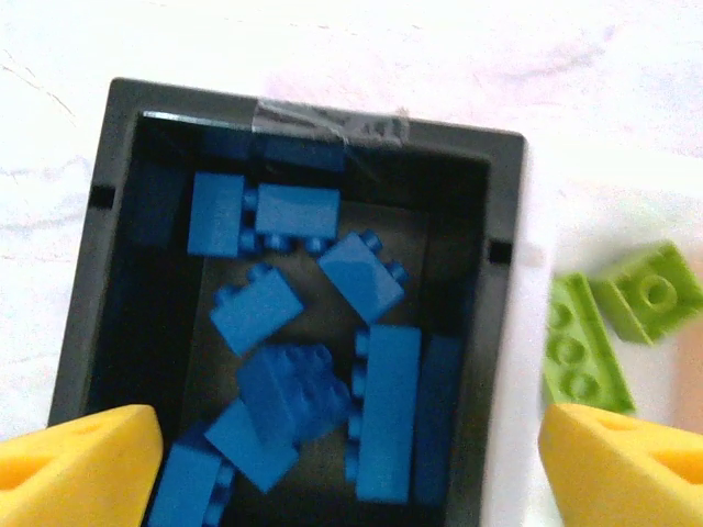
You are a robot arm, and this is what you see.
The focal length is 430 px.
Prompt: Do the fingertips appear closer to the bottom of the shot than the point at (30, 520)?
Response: No.

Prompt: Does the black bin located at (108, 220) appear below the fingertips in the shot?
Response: No.

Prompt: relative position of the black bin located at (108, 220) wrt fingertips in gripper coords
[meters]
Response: Left: 0.067 meters, up: 0.031 meters, forward: 0.045 meters.

